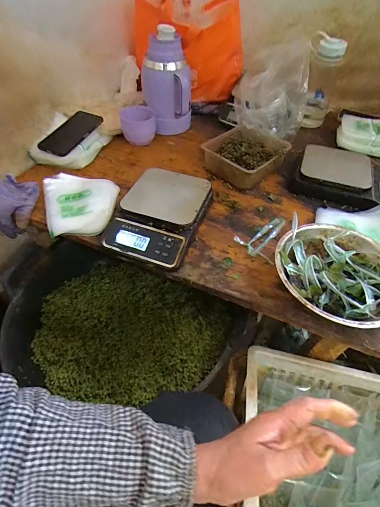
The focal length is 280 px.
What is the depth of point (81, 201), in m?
0.544
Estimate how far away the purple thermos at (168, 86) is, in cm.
72.5
